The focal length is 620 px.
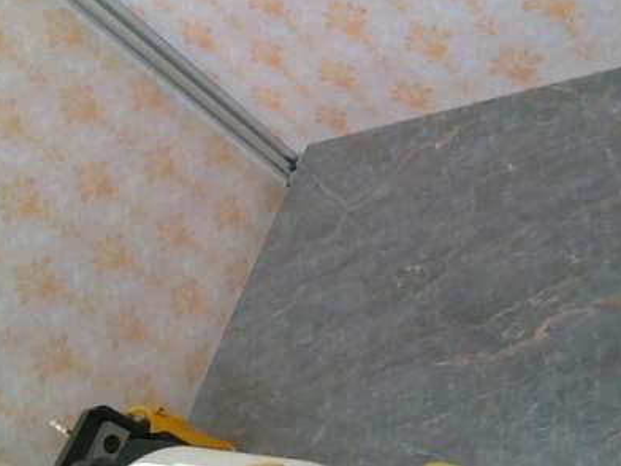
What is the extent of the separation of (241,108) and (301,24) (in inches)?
9.01

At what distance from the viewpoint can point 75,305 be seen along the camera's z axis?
776 mm

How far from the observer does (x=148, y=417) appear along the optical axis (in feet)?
2.020

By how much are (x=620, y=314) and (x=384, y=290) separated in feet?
0.825

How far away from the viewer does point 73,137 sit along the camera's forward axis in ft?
2.593

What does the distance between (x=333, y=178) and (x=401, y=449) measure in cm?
40.7

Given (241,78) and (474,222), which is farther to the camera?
(241,78)

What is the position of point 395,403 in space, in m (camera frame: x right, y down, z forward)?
(0.077, 0.155, 0.554)

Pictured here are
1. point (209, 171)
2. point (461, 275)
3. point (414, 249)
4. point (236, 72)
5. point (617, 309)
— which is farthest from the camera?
point (209, 171)

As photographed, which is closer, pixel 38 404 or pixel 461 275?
pixel 461 275

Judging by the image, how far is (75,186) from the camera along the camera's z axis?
78.6 centimetres

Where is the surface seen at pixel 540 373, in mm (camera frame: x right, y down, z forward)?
(180, 109, 467)

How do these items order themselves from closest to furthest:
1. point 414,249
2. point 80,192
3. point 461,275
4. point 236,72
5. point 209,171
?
1. point 461,275
2. point 414,249
3. point 80,192
4. point 236,72
5. point 209,171

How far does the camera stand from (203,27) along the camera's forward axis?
2.601 ft

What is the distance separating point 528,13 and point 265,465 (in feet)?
1.912

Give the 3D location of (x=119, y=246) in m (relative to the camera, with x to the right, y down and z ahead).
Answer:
(-0.245, 0.018, 0.817)

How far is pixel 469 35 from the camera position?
2.055 ft

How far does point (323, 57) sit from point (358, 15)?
0.092 metres

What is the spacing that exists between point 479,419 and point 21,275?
0.544 metres

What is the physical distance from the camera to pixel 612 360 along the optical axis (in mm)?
432

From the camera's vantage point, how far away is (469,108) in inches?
27.88

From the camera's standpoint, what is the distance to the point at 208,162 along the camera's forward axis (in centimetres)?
91.1

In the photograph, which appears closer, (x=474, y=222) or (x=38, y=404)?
(x=474, y=222)
